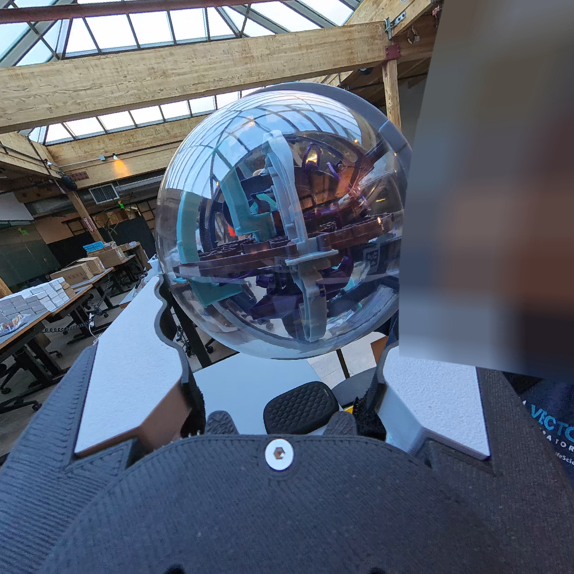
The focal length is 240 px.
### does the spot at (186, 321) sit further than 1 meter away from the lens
Yep

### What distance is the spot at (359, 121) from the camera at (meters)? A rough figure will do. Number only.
0.11

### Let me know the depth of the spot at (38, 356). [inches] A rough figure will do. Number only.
106

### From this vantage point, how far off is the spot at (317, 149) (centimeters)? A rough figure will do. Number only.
11

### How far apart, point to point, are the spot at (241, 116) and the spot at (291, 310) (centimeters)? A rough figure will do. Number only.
9

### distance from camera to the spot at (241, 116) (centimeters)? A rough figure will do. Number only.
11

